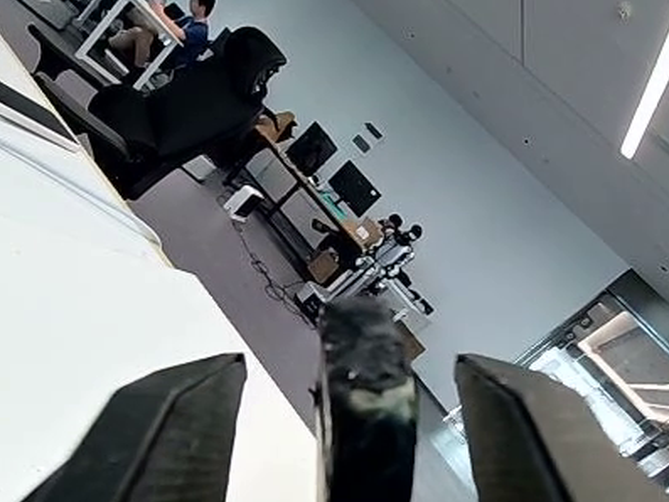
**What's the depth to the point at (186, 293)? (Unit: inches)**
approximately 25.7 in

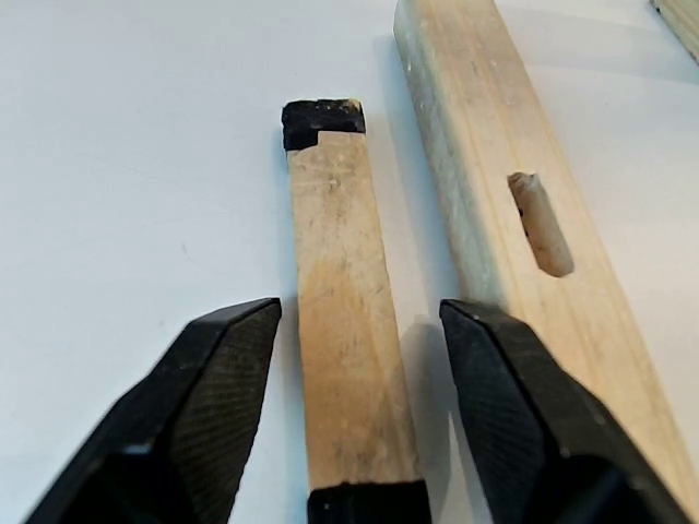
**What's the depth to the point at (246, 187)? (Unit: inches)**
approximately 4.5 in

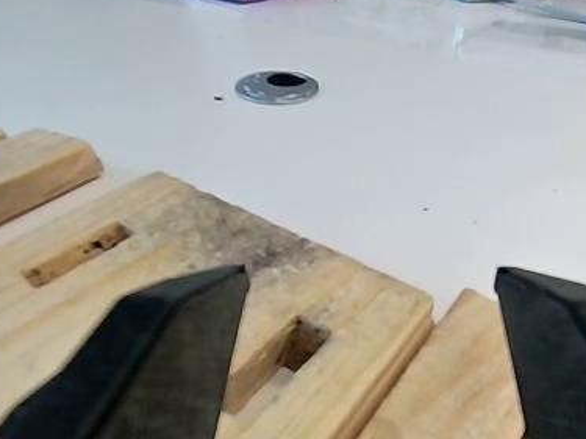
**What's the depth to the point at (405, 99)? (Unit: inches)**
approximately 13.5 in

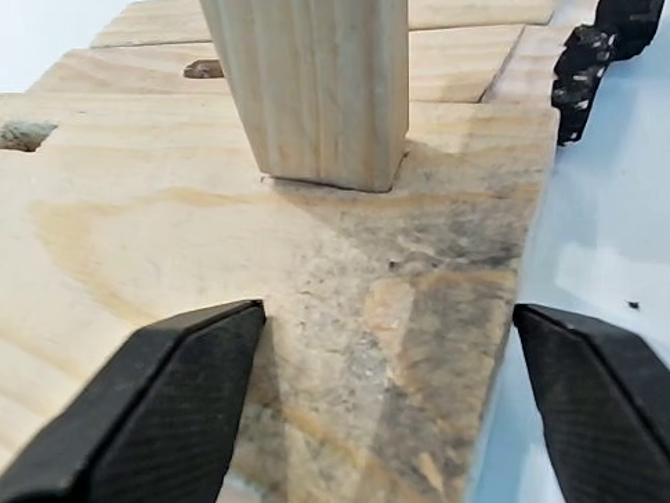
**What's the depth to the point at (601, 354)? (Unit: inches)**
approximately 2.4 in

